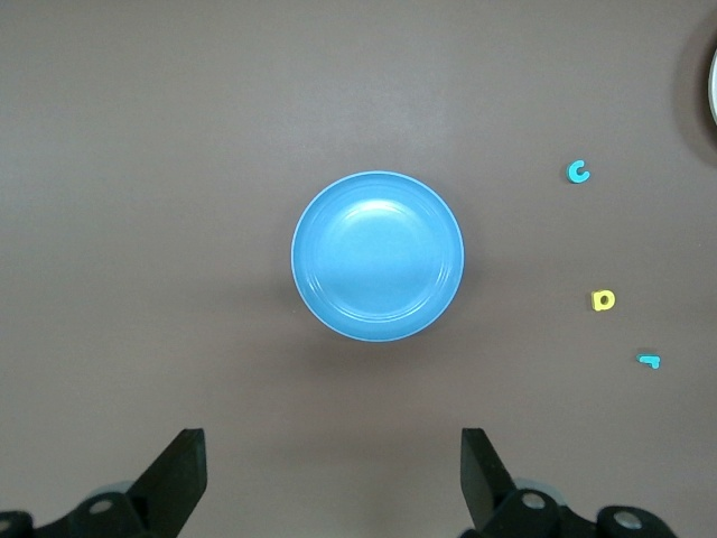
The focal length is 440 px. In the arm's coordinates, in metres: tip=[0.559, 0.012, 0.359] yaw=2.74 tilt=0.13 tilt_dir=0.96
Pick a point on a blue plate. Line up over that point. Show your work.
Blue plate: at (376, 247)
Where the gripper would land: (361, 261)
Offset right in the picture ~ 0.019 m
Offset up in the picture ~ 0.017 m
Picture right, in the arm's axes = (cos(yaw), sin(yaw)) = (cos(2.74), sin(2.74)) = (-0.920, 0.391)
Picture up, in the arm's axes = (-sin(yaw), cos(yaw)) = (-0.391, -0.920)
Move = offset right * picture right + offset up * picture up = 0.019 * (-0.920, 0.391) + 0.017 * (-0.391, -0.920) = (-0.024, -0.008) m
New position = tip + move = (0.559, 0.012) + (-0.024, -0.008) = (0.535, 0.004) m
Distance to move = sqrt((-0.024)**2 + (-0.008)**2) = 0.025 m
Lined up before moving (within 0.02 m)? 0.025 >= 0.02, so no
